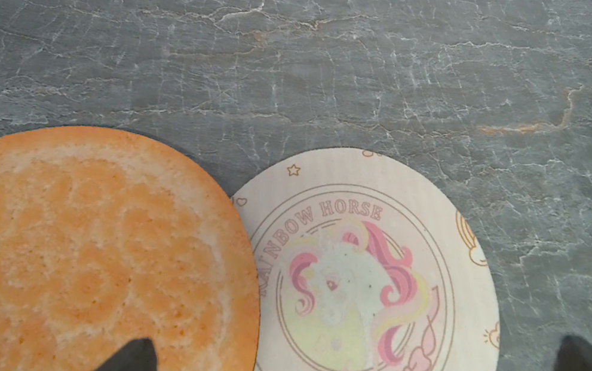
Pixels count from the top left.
From where the picture was taken, pixel [145, 189] is about 10 in away.
Pixel [450, 57] is at a depth of 13 in.
The vector from pixel [145, 189] to pixel [450, 57] has a length of 10 in.
Pixel [377, 201] appears at a camera distance of 10 in.
